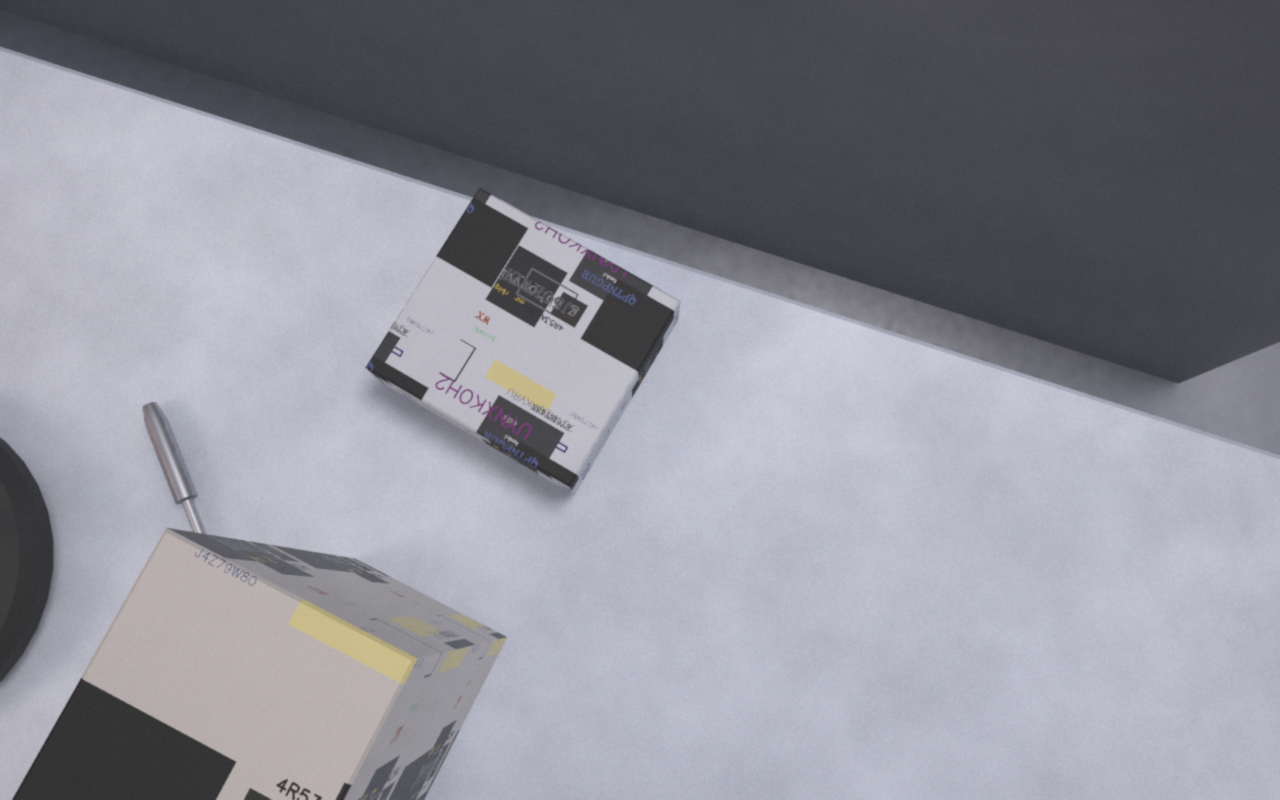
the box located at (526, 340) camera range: 0.396 m.
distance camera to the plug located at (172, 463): 0.411 m.
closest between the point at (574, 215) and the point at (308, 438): The point at (308, 438).
